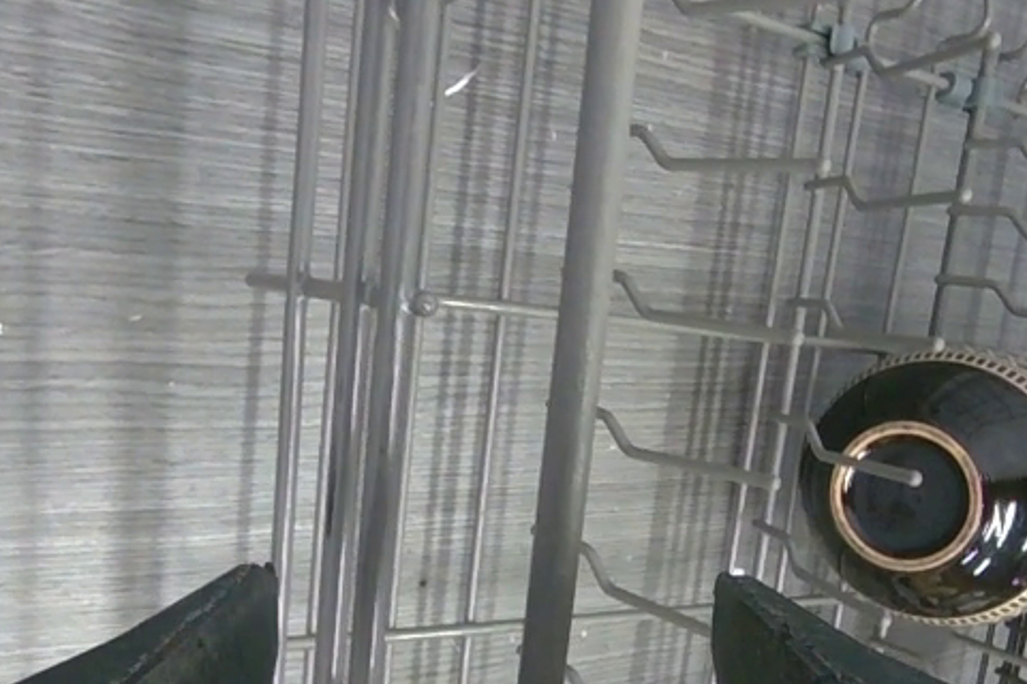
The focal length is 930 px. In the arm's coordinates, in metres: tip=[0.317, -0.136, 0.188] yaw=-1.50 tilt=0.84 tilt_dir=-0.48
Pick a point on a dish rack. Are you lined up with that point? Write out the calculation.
Dish rack: at (944, 161)
Where the gripper would land if lowered straight down: (225, 443)
Error right in the image ≈ 0.334 m
Error up in the image ≈ 0.110 m
Image right, in the arm's axes = (cos(yaw), sin(yaw)) = (cos(-1.50), sin(-1.50)) = (0.071, -0.997)
Image up, in the arm's axes = (-sin(yaw), cos(yaw)) = (0.997, 0.071)
Move = error right * image right + error up * image up = 0.334 * (0.071, -0.997) + 0.110 * (0.997, 0.071) = (0.133, -0.325) m
Goal = tip + move = (0.317, -0.136) + (0.133, -0.325) = (0.450, -0.461) m
Length of the move = sqrt(0.133^2 + (-0.325)^2) = 0.351 m
Lined up (within 0.02 m)? 0.351 >= 0.02, so no
